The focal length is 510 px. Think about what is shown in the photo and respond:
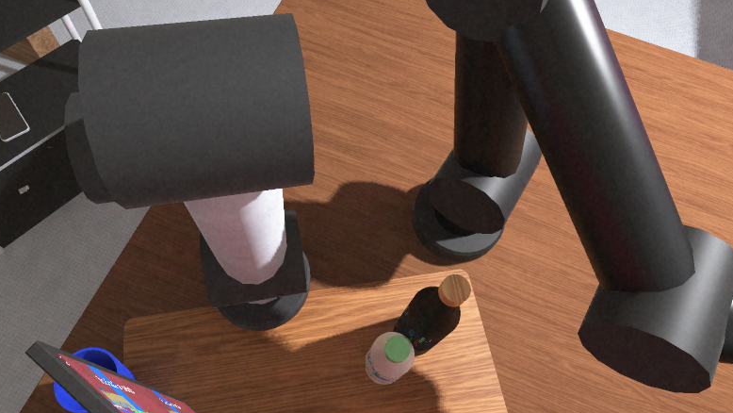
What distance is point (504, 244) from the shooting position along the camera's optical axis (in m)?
0.811

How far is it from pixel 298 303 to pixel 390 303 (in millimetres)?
139

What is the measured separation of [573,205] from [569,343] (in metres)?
0.374

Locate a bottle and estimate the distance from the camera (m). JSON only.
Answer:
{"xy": [433, 313], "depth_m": 0.571}

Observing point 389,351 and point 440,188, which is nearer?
point 389,351

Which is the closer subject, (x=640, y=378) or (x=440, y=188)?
(x=640, y=378)

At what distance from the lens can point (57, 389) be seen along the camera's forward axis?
556mm

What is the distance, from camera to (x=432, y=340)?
623 mm

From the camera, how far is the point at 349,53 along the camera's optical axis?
94.6 cm

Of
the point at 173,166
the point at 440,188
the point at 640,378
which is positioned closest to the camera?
the point at 173,166

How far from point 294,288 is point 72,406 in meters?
0.277

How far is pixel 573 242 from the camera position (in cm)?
82.5

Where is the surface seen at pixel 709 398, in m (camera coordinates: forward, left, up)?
(0.742, -0.485, -0.271)

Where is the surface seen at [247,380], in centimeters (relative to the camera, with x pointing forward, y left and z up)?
(68.3, 16.1, -23.4)

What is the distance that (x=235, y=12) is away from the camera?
1.876 metres

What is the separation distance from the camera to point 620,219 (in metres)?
0.436

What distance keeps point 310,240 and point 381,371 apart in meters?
0.238

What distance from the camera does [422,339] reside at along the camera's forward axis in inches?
24.69
